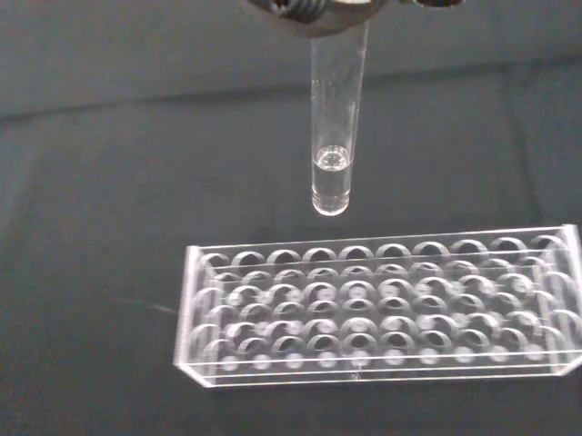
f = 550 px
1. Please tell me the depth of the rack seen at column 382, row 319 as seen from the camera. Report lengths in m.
around 0.410 m
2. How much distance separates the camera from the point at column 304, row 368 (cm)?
around 40.2 cm
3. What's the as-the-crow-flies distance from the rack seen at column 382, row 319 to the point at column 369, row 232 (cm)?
around 7.3 cm
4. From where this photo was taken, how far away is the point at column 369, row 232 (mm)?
around 447 mm
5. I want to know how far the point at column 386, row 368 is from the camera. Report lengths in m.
around 0.394 m
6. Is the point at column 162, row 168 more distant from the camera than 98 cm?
nope
